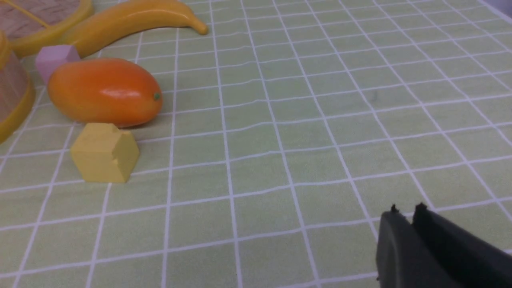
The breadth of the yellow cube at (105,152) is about 5.3 centimeters.
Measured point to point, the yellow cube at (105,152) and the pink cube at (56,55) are 18.2 centimeters apart.
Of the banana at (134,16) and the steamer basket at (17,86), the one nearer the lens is the steamer basket.
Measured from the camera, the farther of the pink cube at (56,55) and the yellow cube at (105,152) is the pink cube.
